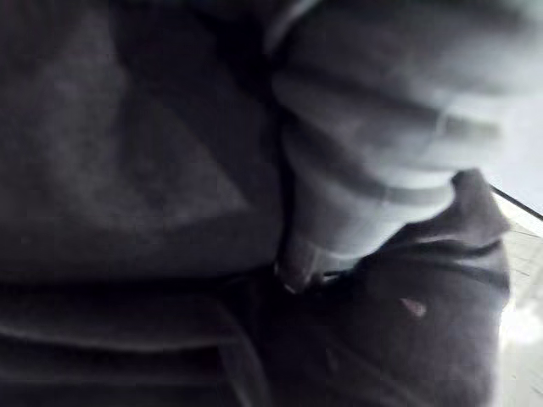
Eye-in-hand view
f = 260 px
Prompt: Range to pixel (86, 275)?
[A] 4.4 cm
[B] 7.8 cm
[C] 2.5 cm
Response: B

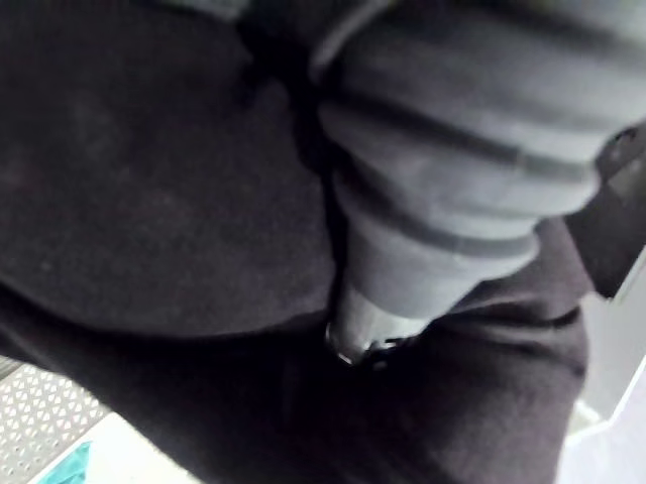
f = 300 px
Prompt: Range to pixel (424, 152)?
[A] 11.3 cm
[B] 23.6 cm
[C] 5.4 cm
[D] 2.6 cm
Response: C

